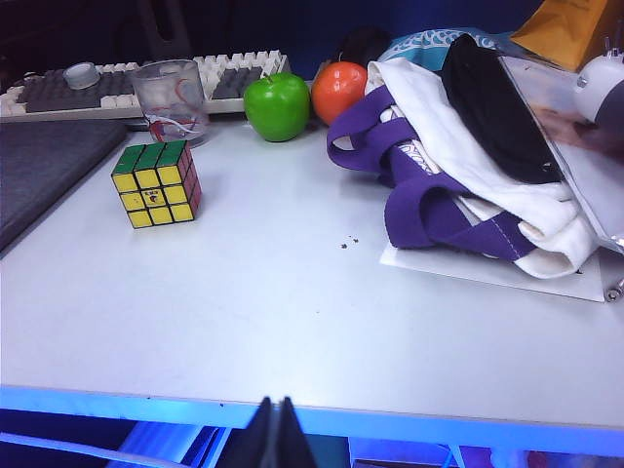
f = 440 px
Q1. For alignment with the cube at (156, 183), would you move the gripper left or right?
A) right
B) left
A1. B

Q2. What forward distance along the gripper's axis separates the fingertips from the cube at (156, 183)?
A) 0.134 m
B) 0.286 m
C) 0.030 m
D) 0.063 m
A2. B

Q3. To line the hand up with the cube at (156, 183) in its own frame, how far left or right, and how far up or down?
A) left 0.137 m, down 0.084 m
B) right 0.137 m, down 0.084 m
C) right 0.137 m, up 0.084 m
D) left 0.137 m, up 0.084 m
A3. A

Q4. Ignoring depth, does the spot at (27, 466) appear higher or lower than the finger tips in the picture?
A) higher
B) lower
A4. B

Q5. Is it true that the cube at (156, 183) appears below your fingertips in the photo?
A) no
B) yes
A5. A

